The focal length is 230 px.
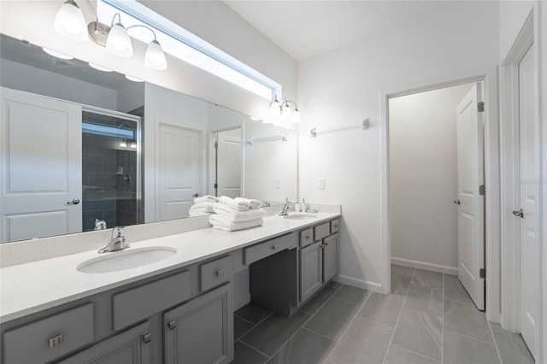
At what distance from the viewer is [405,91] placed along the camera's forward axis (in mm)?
2166

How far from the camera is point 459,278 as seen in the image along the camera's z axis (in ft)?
8.16

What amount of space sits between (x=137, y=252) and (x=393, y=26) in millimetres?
2873

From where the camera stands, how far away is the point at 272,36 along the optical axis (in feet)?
7.63

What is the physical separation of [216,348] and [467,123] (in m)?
2.82

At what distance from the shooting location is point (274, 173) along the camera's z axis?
256cm

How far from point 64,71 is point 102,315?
3.80 feet

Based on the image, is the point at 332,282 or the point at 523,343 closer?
the point at 523,343

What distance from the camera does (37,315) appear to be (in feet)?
2.20

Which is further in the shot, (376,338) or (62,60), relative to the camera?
(376,338)

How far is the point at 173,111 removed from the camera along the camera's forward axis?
1.56 meters

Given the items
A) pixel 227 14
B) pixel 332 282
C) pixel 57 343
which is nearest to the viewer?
pixel 57 343

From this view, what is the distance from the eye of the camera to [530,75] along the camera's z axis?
142cm

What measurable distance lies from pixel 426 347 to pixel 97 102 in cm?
251

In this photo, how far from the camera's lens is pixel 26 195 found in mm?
1014

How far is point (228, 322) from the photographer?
123 cm

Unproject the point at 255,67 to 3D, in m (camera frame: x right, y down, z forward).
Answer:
(-0.17, -1.12, 2.20)

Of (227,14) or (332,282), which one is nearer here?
(227,14)

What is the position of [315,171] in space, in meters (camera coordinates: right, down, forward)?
(0.50, -0.13, 2.68)

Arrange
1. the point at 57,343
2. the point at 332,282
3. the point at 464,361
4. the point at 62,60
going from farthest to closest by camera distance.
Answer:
the point at 332,282 → the point at 464,361 → the point at 62,60 → the point at 57,343

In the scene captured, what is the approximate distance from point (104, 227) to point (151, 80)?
934 millimetres

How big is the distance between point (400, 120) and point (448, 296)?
6.94 ft

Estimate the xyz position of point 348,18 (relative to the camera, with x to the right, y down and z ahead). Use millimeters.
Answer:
(691, -1513, 2086)
